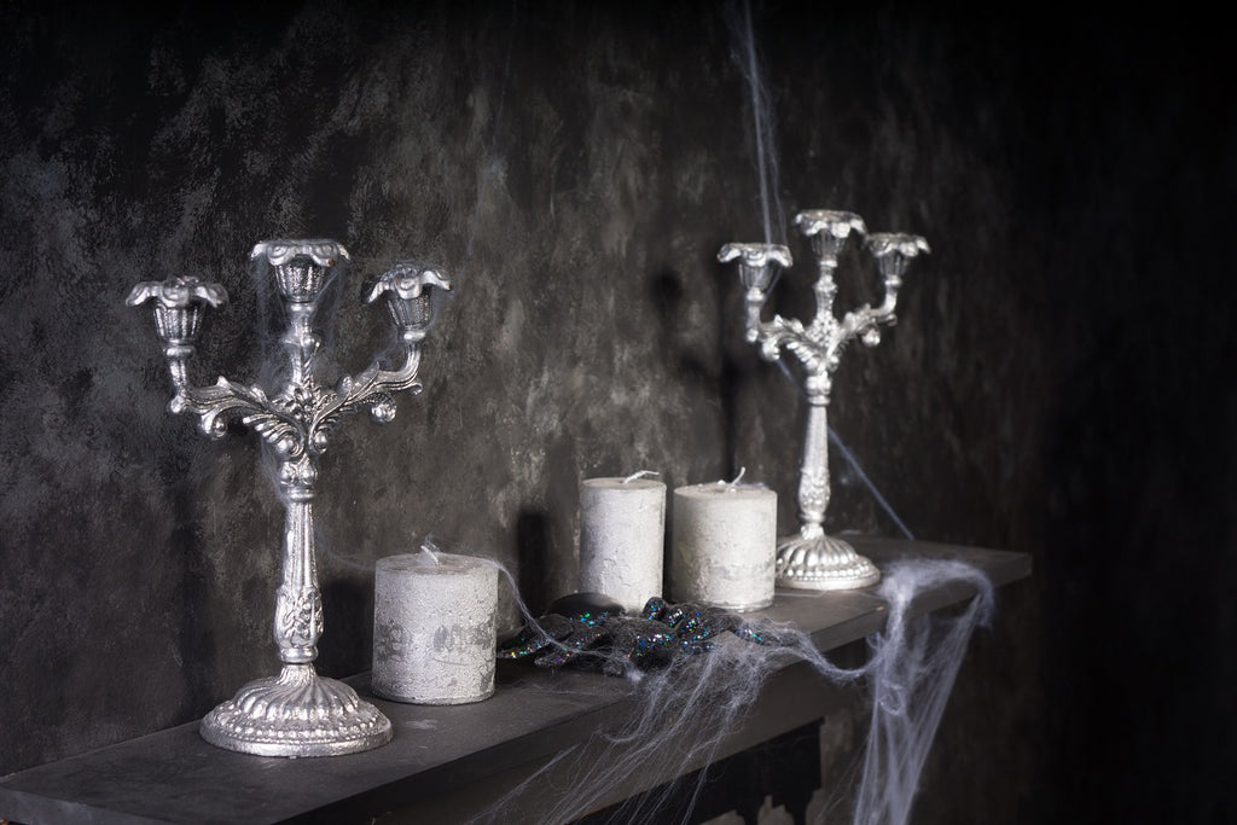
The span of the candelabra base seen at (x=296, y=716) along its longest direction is 0.1 m.
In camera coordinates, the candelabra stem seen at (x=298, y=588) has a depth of 1.3 m.
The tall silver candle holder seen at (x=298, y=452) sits 1.3 m from the camera.
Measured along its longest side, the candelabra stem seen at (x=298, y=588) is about 0.1 m.
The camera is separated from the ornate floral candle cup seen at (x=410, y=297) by 1.3 m.
